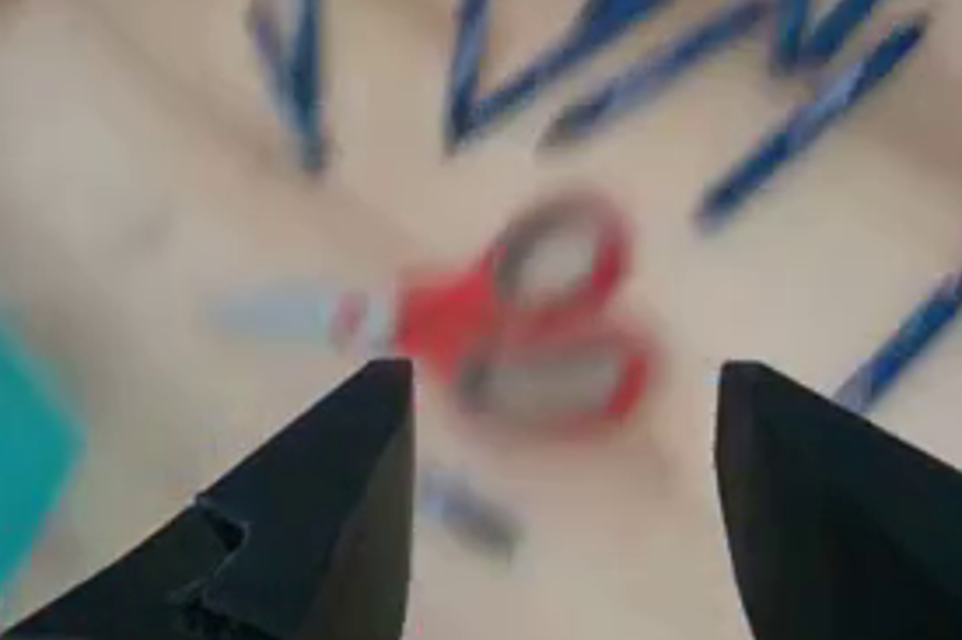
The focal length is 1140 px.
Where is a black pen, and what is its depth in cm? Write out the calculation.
Pixel: (865, 75)
Endpoints: (699, 218), (930, 14)
Span in pixels = sqrt((930 - 699)^2 + (218 - 14)^2) = 308 px
True span ≈ 9.0 cm
Depth = focal length * true span / span in pixels = 1140 * 9.0 / 308 = 33.3 cm
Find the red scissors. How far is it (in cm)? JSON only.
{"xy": [505, 326], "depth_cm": 37.8}
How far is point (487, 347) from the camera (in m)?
0.379
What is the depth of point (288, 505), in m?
0.074
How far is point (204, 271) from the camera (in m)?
0.457
